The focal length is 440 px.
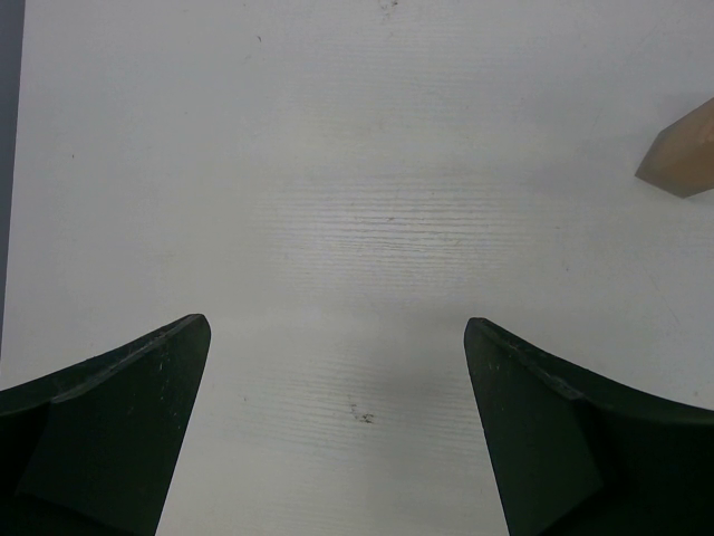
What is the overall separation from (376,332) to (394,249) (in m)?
0.055

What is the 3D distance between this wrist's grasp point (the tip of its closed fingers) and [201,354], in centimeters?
4.6

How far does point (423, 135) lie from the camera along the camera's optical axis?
281 mm

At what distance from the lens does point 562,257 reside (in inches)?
10.46

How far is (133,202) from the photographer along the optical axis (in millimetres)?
315

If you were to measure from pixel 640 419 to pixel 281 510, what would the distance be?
0.283 m

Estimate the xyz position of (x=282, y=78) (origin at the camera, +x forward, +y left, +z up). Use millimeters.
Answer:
(298, 48, 135)

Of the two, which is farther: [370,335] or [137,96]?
[137,96]

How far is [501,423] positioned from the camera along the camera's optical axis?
11.4cm

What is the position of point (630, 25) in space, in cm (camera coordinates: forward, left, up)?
(26.2, -16.9, 15.2)

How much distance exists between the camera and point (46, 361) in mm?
325

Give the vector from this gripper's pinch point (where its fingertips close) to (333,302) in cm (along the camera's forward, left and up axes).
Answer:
(13.9, 0.7, -0.1)

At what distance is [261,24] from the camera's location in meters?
0.302

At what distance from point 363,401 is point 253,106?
0.213 metres

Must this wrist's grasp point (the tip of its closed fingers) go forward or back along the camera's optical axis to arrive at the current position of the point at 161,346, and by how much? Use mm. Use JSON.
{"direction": "back", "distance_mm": 36}

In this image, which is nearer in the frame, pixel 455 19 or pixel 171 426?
pixel 171 426

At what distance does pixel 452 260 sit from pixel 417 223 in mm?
32

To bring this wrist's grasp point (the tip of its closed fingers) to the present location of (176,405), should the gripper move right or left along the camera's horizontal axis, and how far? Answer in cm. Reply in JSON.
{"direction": "left", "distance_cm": 4.5}

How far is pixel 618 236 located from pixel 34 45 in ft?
1.447

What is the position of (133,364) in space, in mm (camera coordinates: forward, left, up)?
(100, 51, -21)

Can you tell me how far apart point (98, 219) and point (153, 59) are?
0.124 metres

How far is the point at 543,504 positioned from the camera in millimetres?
89

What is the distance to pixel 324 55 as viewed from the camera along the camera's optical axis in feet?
0.964

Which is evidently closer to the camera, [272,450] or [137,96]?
[272,450]

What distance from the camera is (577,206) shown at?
265 millimetres

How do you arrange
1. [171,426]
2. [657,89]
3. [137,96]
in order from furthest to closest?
[137,96] → [657,89] → [171,426]

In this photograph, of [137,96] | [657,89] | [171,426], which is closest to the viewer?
[171,426]
